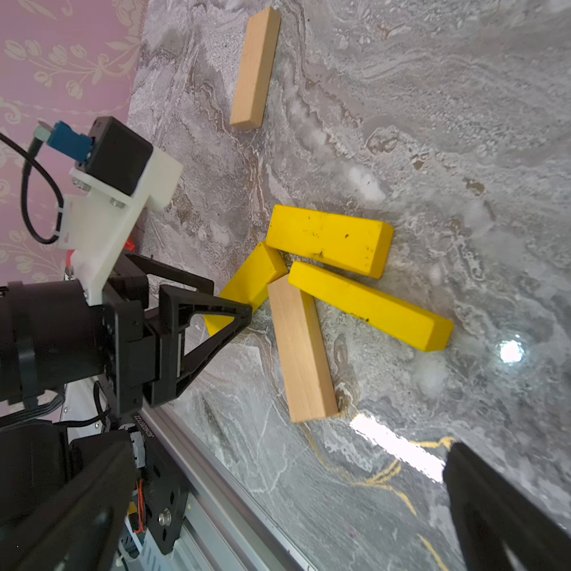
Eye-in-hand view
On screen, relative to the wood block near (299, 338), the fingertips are lower.
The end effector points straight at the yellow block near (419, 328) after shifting 6.0 cm right and 0.6 cm up.
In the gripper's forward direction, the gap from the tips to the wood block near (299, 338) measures 11.0 cm.
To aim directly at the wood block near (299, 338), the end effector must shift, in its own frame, down.
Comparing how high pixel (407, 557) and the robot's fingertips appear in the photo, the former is lower.
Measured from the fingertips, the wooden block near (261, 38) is 29.8 cm away.
